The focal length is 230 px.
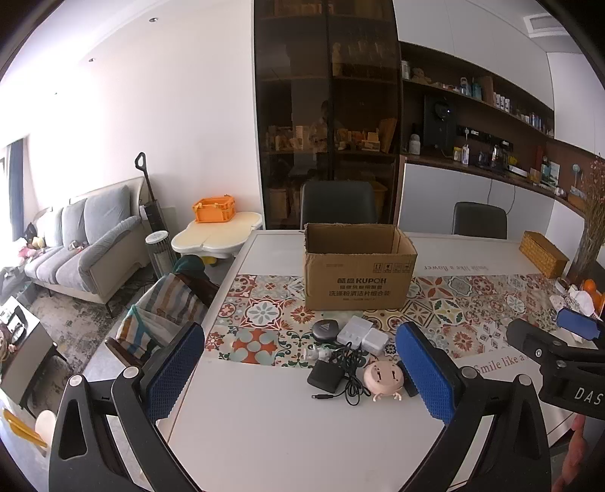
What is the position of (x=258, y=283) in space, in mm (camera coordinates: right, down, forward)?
(-112, 71, 619)

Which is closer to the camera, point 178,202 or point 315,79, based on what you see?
point 315,79

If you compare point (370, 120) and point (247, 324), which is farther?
point (370, 120)

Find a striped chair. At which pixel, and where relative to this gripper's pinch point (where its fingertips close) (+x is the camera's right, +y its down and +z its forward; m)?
[166,314], offset (-0.328, 0.107, 0.364)

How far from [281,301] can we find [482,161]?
169.0 cm

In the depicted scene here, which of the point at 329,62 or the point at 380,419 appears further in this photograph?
the point at 329,62

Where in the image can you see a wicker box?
(543, 253)

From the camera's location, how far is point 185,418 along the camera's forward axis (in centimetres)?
29.1

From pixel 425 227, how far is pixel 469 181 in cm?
42.2

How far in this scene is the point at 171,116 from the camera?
1425 mm

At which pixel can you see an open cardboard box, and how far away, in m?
(359, 265), 0.446 m

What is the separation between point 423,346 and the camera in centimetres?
8.2

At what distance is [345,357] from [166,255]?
151.1cm

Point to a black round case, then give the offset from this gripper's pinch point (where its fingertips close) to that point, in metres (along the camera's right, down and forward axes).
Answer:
[325,330], offset (0.050, 0.108, 0.307)

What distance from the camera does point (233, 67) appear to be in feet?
4.042

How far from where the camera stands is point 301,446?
0.868 ft

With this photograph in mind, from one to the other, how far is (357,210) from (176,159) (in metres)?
1.523

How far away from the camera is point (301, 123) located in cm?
121.6

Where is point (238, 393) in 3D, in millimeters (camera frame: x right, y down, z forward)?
(-107, 236, 346)

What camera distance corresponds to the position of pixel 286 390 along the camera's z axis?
354 mm

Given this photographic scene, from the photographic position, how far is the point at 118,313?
1438 mm
